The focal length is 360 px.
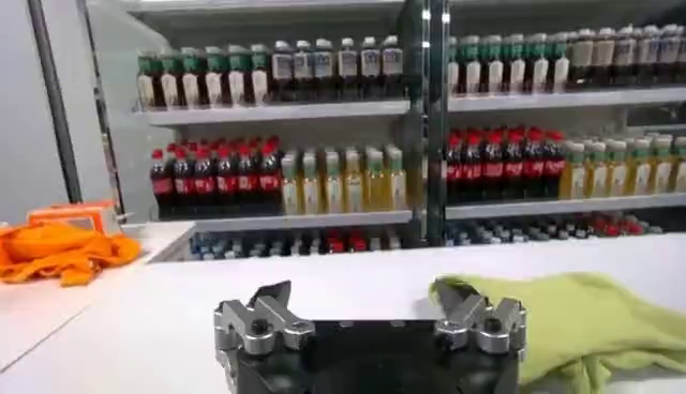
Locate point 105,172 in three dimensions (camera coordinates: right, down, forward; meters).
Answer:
(-1.199, -0.143, 1.766)

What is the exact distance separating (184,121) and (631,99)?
4.853ft

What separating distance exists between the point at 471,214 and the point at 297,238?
0.657 meters

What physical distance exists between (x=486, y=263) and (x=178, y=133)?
1323mm

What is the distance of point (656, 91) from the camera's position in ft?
3.814

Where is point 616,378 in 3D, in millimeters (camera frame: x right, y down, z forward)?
(270, 175, 348)

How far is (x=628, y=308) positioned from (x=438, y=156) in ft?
2.336

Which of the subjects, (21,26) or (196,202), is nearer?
(196,202)

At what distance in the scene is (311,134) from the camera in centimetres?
145.9

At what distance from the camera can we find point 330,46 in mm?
1160

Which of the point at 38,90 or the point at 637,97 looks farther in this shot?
the point at 38,90

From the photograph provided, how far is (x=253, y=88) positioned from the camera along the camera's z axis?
1.162 meters

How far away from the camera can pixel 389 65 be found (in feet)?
3.831

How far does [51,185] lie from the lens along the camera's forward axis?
1.772 m

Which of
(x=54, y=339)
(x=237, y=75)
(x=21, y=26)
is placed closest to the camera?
(x=54, y=339)

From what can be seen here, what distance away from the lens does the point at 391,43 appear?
117.2cm

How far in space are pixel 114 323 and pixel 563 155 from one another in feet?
4.401

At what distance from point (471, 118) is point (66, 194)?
6.531ft

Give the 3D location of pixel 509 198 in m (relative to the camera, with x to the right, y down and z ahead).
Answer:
(0.580, -0.010, 1.234)

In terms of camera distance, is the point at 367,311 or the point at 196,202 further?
the point at 196,202

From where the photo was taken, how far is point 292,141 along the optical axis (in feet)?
4.791

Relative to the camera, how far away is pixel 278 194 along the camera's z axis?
120.8 cm

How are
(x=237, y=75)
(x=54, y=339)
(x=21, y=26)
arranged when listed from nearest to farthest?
(x=54, y=339) → (x=237, y=75) → (x=21, y=26)
